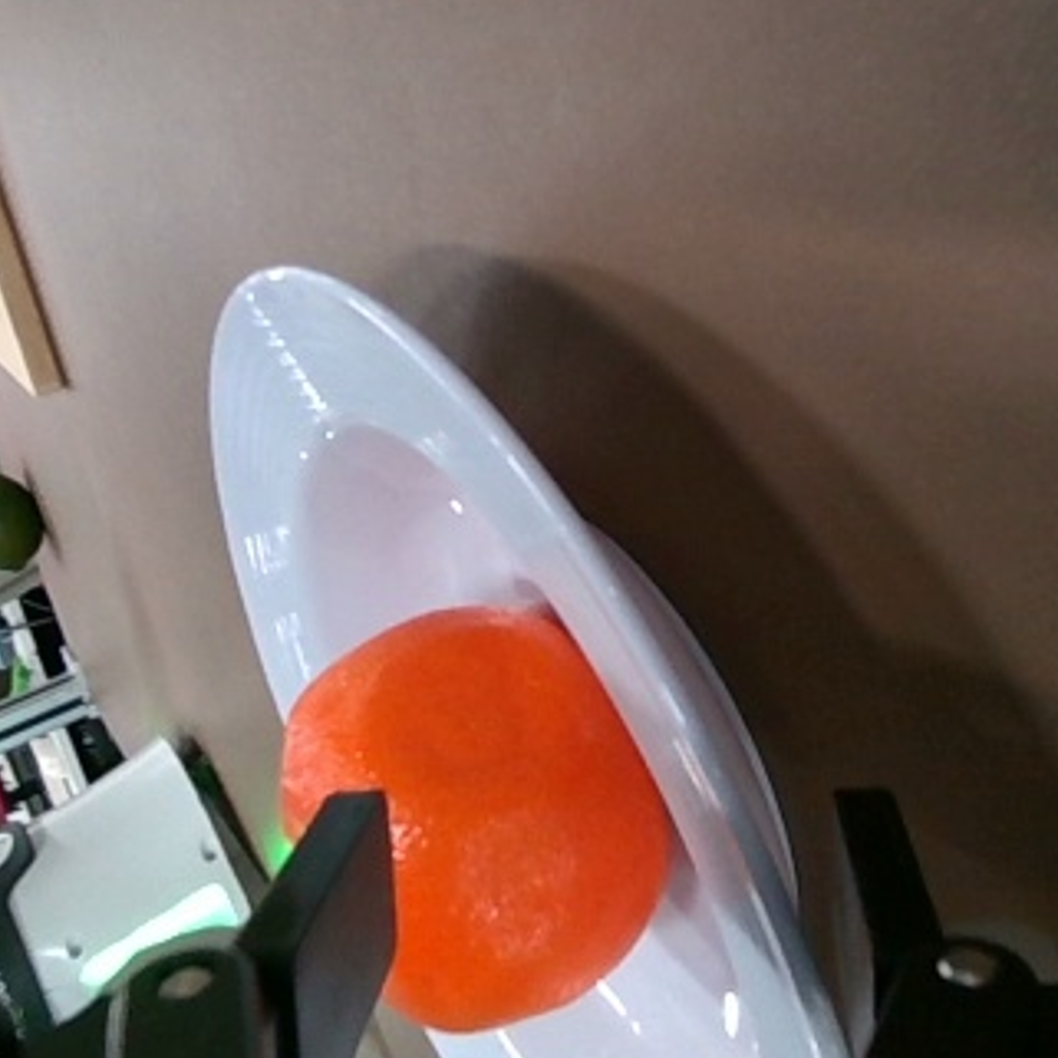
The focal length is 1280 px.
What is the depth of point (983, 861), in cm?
16.8
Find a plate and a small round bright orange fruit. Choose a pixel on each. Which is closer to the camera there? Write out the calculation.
Plate: at (380, 492), depth ~ 26.0 cm
Small round bright orange fruit: at (469, 713), depth ~ 19.5 cm
Depths: 19.5 < 26.0
Answer: small round bright orange fruit
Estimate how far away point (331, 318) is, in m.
0.206
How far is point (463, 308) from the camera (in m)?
0.244
